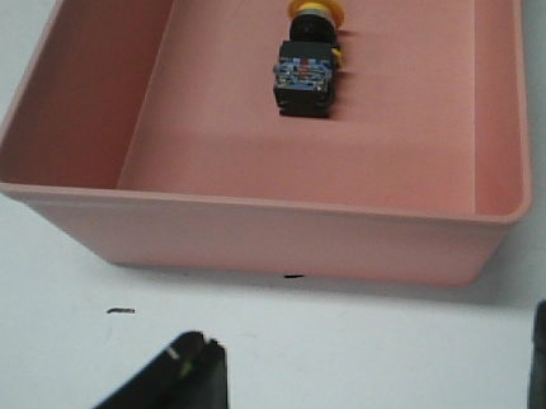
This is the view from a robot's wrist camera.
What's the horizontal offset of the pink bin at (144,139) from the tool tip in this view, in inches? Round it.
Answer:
6 left
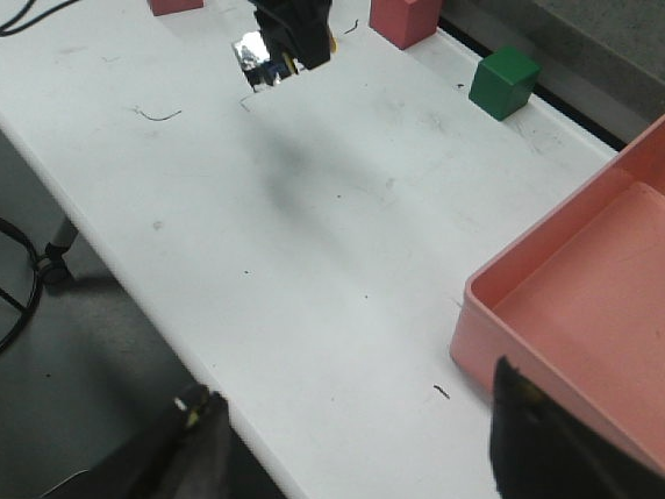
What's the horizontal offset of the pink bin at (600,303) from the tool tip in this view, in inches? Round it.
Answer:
8 right
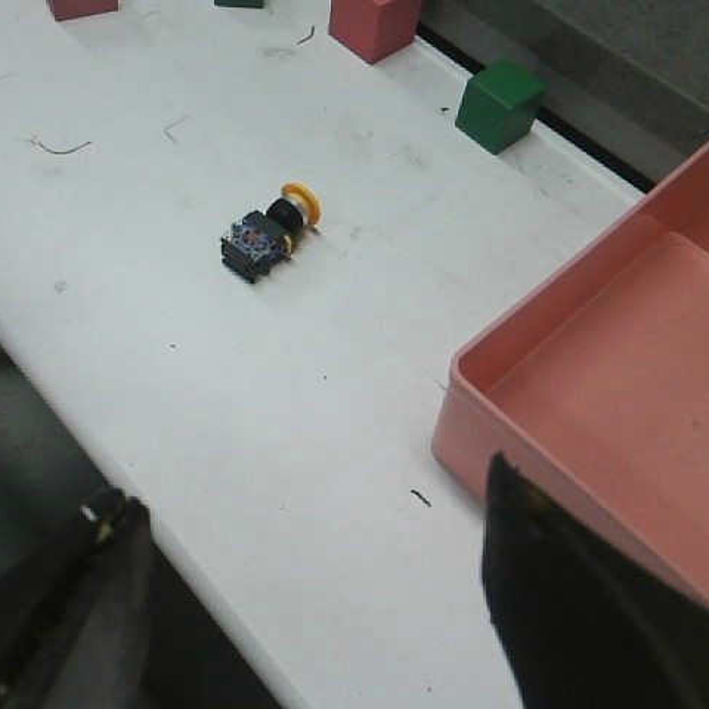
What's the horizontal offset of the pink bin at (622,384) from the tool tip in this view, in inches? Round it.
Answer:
8 right
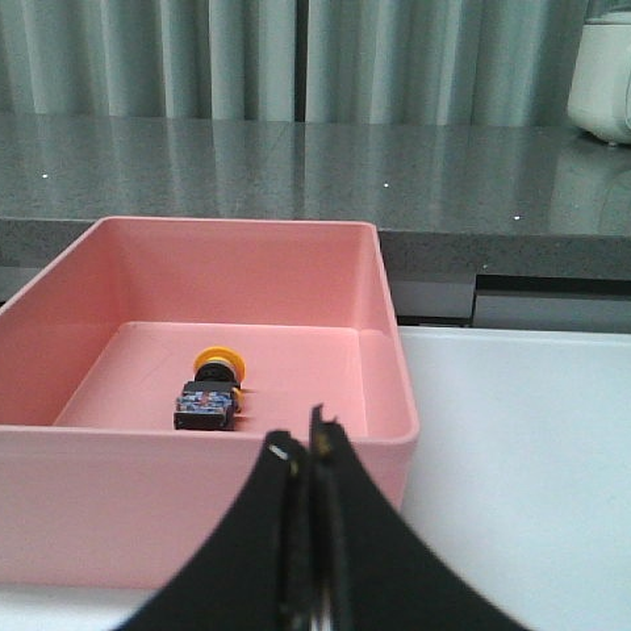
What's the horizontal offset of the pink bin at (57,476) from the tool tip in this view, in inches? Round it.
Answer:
4 left
